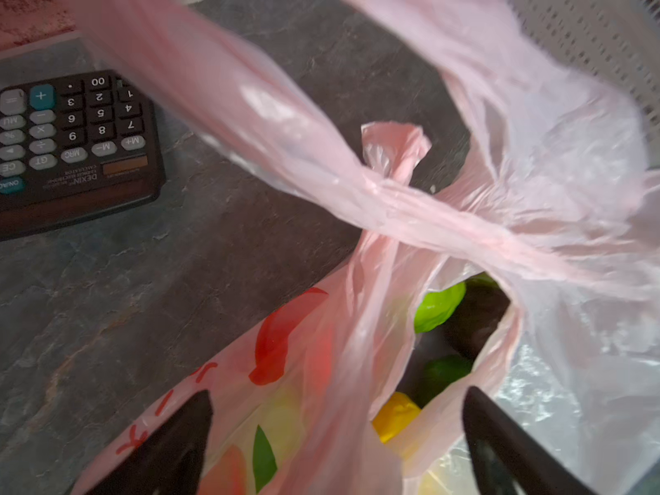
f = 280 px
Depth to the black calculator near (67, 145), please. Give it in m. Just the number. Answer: 0.226
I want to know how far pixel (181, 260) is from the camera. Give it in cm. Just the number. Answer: 24.0
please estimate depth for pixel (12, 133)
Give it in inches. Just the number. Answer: 8.9
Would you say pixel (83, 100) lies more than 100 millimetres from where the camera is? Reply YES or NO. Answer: YES
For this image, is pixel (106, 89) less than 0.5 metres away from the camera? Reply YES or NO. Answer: YES
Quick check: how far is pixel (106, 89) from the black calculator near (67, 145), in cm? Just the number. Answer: 5.9
